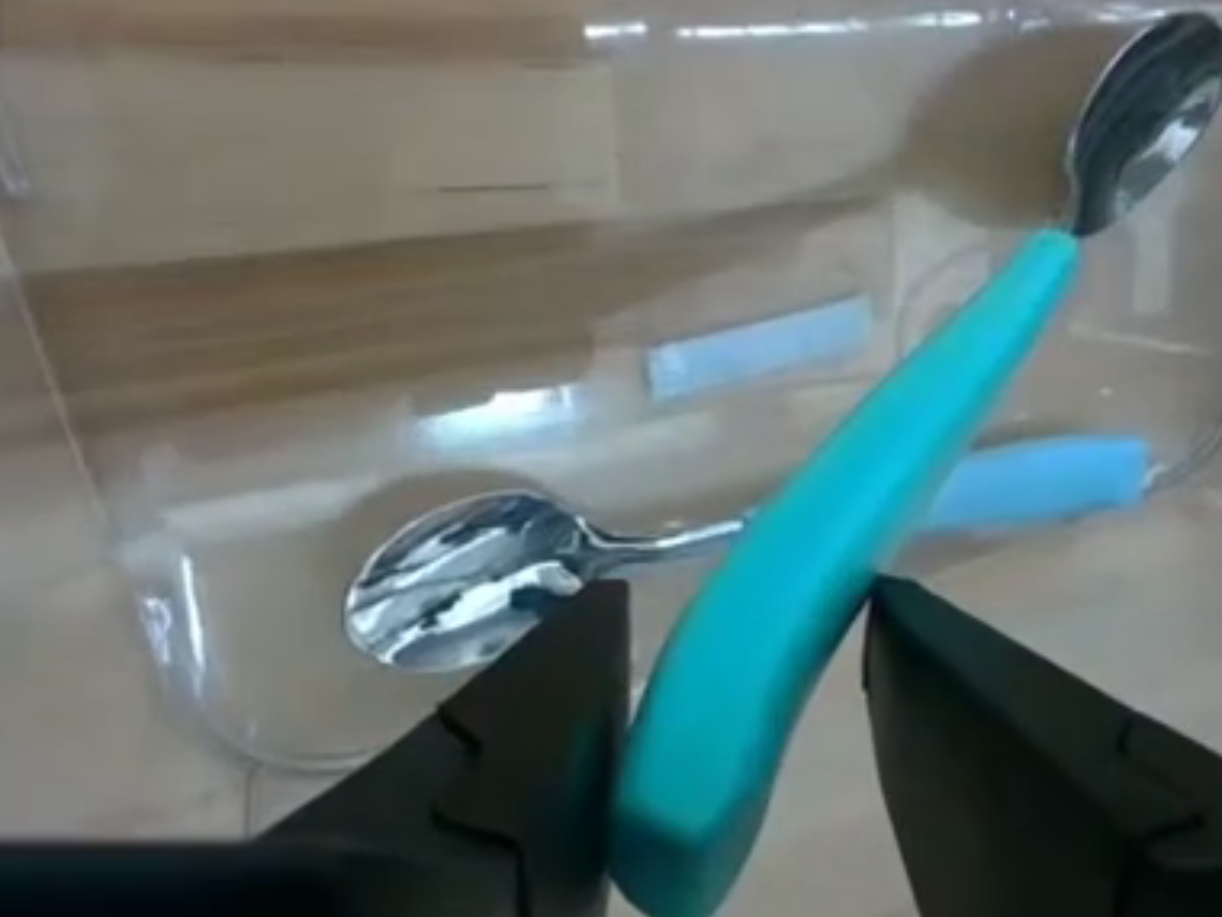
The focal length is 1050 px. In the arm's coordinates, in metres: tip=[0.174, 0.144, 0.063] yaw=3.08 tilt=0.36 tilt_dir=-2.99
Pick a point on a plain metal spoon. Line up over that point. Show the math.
Plain metal spoon: at (464, 564)
Spot straight below the gripper: (561, 435)
Offset right in the image ≈ -0.020 m
Offset up in the image ≈ -0.015 m
Image right, in the arm's axes = (cos(yaw), sin(yaw)) = (cos(3.08), sin(3.08)) = (-0.998, 0.062)
Image up, in the arm's axes = (-sin(yaw), cos(yaw)) = (-0.062, -0.998)
Move = offset right × image right + offset up × image up = -0.020 × (-0.998, 0.062) + (-0.015) × (-0.062, -0.998) = (0.021, 0.014) m
New position = tip + move = (0.174, 0.144) + (0.021, 0.014) = (0.195, 0.158) m
Distance to move = √(0.021² + 0.014²) = 0.025 m
Lined up before moving (within 0.02 m)? 0.025 ≥ 0.02, so no
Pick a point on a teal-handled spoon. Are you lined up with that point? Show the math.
Teal-handled spoon: at (911, 429)
Spot straight below the gripper: (561, 435)
Offset right in the image ≈ 0.017 m
Offset up in the image ≈ 0.019 m
Image right, in the arm's axes = (cos(yaw), sin(yaw)) = (cos(3.08), sin(3.08)) = (-0.998, 0.062)
Image up, in the arm's axes = (-sin(yaw), cos(yaw)) = (-0.062, -0.998)
Move = offset right × image right + offset up × image up = 0.017 × (-0.998, 0.062) + 0.019 × (-0.062, -0.998) = (-0.018, -0.018) m
New position = tip + move = (0.174, 0.144) + (-0.018, -0.018) = (0.156, 0.126) m
Distance to move = √((-0.018)² + (-0.018)²) = 0.025 m
Lined up (within 0.02 m)? 0.025 ≥ 0.02, so no
